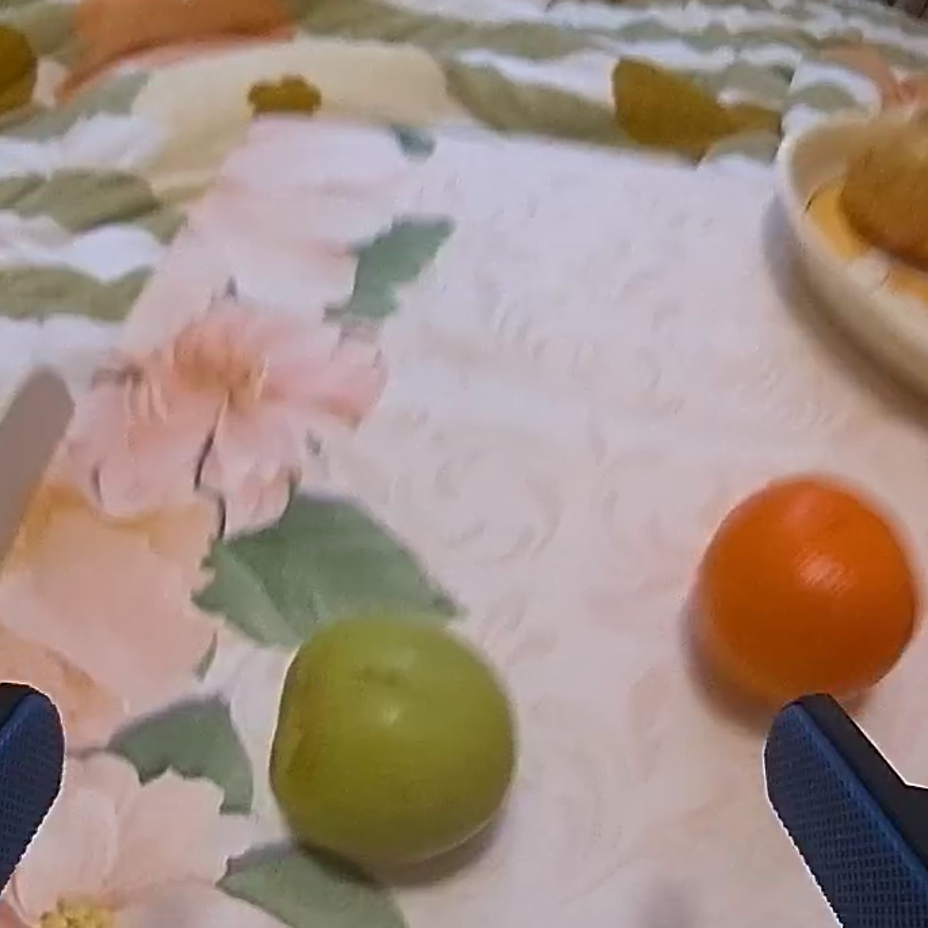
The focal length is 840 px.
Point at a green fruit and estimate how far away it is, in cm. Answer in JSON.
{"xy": [397, 729], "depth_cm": 15.2}
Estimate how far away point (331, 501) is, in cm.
23.8
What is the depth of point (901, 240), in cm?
30.2
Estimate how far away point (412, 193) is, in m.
0.34
